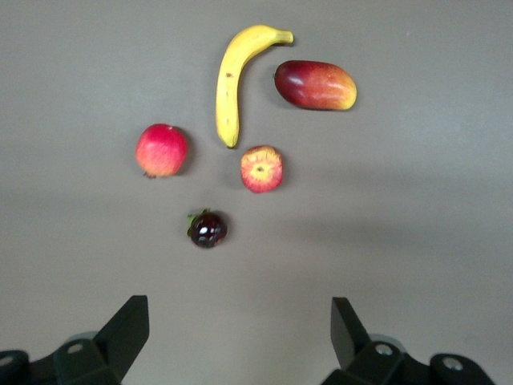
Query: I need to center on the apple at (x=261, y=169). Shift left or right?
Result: Going by the photo, right.
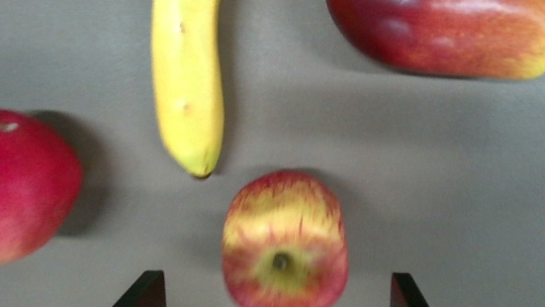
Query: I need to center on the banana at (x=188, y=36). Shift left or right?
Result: Going by the photo, left.
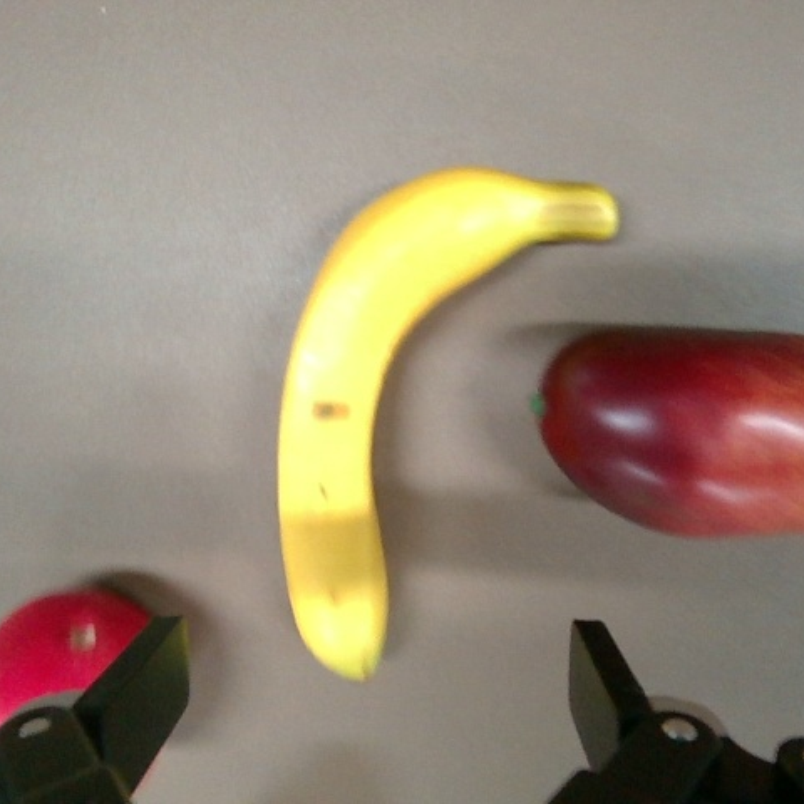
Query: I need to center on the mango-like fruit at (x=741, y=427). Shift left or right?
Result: Going by the photo, right.
